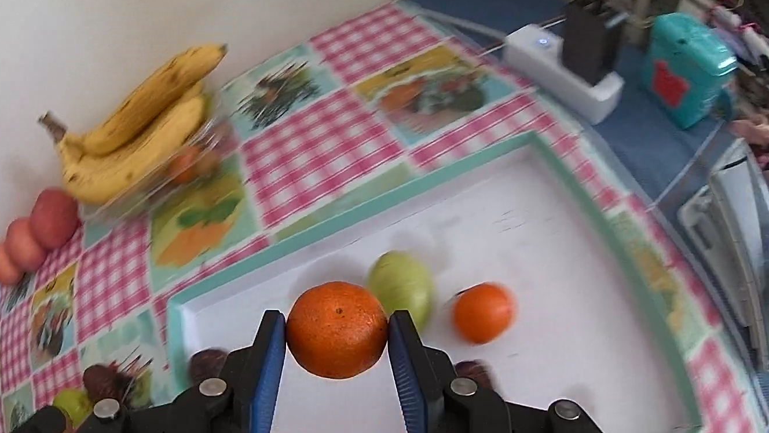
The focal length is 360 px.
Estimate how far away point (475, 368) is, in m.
0.17
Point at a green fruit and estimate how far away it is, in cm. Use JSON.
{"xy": [405, 283], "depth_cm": 18.4}
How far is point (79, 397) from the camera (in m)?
0.23
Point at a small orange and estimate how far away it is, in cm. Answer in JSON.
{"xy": [483, 312], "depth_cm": 16.7}
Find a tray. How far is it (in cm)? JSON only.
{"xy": [537, 236], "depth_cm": 20.4}
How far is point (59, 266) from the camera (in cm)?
36.5
